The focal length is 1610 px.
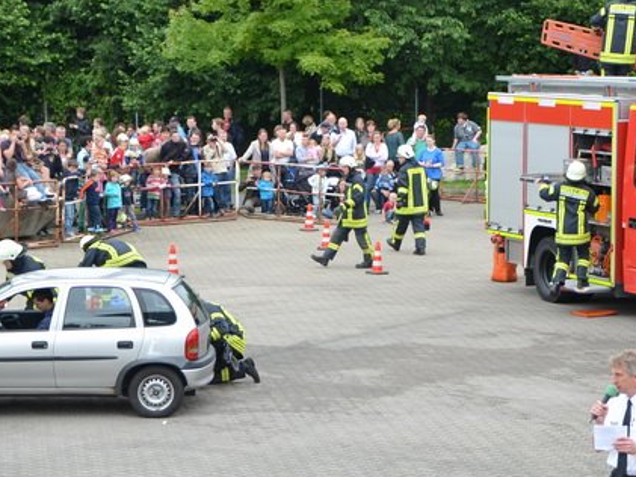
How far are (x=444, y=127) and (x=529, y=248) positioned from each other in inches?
718

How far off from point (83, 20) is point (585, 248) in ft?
80.3

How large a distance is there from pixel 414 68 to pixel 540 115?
619 inches

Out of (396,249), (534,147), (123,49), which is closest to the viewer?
(534,147)

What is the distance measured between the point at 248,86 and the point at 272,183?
800 cm

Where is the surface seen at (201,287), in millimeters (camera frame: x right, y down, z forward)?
(-1589, 673, 22280)

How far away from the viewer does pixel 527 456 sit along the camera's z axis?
43.1 ft

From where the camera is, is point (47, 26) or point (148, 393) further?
point (47, 26)

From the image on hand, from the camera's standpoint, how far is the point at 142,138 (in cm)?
3042

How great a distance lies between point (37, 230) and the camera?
88.1 ft

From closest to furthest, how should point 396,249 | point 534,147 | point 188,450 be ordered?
1. point 188,450
2. point 534,147
3. point 396,249

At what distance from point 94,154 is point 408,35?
9606 millimetres

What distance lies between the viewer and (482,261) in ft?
80.4

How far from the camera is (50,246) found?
87.1 ft

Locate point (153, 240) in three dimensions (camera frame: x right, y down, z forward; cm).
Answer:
(-276, 4, 2734)

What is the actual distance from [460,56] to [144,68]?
8.15 m

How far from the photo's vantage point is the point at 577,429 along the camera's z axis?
14.0 metres

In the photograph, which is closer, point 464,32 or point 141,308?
point 141,308

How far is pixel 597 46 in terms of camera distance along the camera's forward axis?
25021 mm

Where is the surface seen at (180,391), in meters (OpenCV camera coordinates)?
(-1.25, 1.40, 14.82)

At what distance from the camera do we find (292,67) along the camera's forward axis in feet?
120

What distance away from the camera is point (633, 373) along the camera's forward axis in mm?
8758

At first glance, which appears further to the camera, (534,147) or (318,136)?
(318,136)
